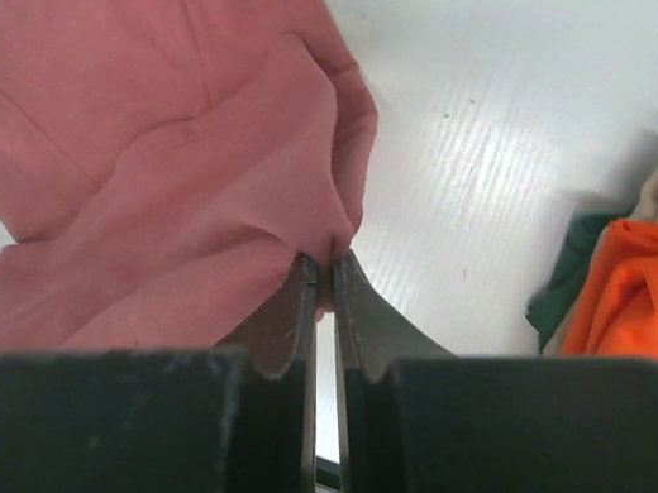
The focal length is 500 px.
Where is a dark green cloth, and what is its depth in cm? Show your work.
Pixel: (549, 309)
Edge pixels: (534, 327), (603, 213)
Size in the image = √((603 - 534)² + (327 - 213)²) = 133 px
True size ≈ 8.0 cm
Depth = focal length × true size / size in the image = 500 × 8.0 / 133 = 30.1 cm
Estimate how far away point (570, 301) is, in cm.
28.9
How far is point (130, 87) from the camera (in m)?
0.313
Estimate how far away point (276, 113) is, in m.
0.295
